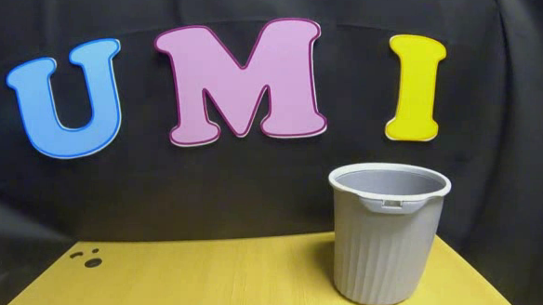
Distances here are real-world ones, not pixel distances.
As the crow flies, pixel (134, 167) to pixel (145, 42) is 28 cm.
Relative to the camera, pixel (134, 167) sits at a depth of 55 cm.
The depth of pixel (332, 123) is 58 cm.
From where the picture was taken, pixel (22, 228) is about 53 cm away.
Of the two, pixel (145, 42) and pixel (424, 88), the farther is pixel (424, 88).
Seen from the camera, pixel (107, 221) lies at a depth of 58 cm.
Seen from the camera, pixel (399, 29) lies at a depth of 53 cm.
